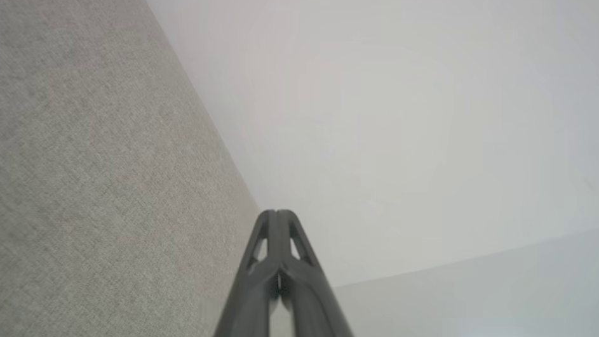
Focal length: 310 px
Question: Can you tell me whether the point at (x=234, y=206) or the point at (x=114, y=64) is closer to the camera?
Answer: The point at (x=114, y=64), I think.

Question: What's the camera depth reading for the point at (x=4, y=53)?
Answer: 16 cm.

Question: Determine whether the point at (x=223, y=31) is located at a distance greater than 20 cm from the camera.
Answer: Yes.

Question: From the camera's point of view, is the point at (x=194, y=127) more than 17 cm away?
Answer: Yes.

